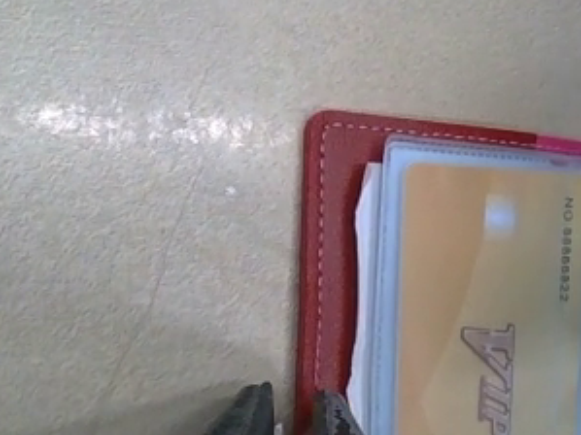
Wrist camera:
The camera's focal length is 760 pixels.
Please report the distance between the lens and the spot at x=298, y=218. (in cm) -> Approximately 15.4 centimeters.
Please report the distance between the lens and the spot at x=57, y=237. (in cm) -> Approximately 13.3 centimeters.
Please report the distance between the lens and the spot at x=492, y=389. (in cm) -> Approximately 17.0 centimeters.
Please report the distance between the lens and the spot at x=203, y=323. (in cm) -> Approximately 14.5 centimeters.
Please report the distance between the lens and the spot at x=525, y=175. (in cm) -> Approximately 17.3 centimeters.
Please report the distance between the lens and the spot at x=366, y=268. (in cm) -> Approximately 15.6 centimeters.
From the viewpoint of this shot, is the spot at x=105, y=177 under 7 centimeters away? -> No.
